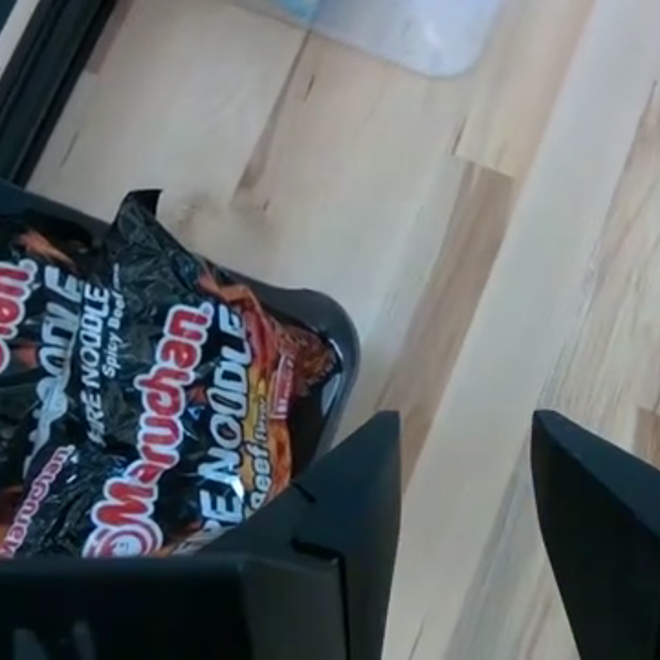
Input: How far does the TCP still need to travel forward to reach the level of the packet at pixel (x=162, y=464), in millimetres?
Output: 81 millimetres
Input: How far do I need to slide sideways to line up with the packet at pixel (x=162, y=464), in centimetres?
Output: left: 9.7 centimetres
